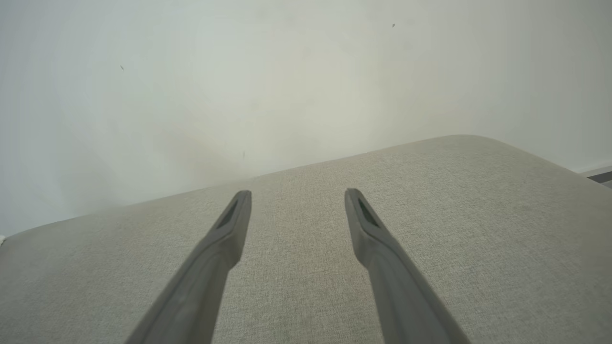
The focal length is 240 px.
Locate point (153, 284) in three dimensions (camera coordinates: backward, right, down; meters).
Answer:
(-0.229, -0.157, 0.095)

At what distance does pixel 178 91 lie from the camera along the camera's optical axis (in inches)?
19.78

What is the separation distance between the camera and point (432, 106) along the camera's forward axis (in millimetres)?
544

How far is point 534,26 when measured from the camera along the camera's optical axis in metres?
0.469

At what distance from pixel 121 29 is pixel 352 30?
46.8cm

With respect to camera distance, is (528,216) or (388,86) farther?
(388,86)

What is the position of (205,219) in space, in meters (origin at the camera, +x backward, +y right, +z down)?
(-0.316, -0.141, 0.039)

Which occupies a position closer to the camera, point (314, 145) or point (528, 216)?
point (528, 216)

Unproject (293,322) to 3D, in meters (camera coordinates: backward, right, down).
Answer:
(-0.174, -0.011, 0.100)

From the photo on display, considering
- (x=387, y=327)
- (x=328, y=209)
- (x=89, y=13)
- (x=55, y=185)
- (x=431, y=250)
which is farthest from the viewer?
(x=55, y=185)

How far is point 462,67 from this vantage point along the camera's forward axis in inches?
19.89

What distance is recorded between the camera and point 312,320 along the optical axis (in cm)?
17.3

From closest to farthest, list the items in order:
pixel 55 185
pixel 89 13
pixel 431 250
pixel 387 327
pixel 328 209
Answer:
pixel 387 327, pixel 431 250, pixel 328 209, pixel 89 13, pixel 55 185

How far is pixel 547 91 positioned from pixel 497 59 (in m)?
0.167

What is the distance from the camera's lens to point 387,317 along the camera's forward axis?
0.066 metres

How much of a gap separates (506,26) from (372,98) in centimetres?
31.4

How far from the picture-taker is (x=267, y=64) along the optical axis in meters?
0.488

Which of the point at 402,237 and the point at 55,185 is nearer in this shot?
the point at 402,237

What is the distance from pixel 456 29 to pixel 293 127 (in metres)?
0.401

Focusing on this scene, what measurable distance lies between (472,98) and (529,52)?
0.489ft

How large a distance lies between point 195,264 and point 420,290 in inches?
2.56

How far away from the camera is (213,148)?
563 millimetres

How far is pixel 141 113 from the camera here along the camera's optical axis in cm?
51.8
